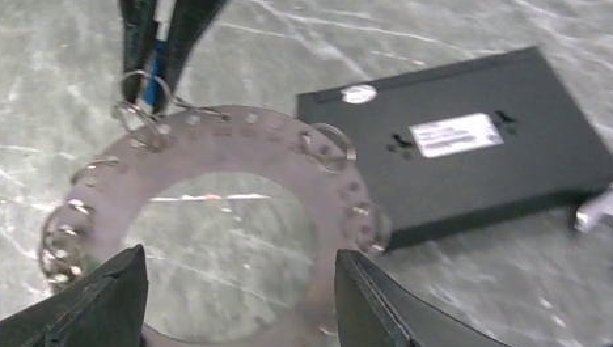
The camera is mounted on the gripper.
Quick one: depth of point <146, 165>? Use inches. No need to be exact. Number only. 8
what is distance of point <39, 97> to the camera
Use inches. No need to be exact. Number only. 14
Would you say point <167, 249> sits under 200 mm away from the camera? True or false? False
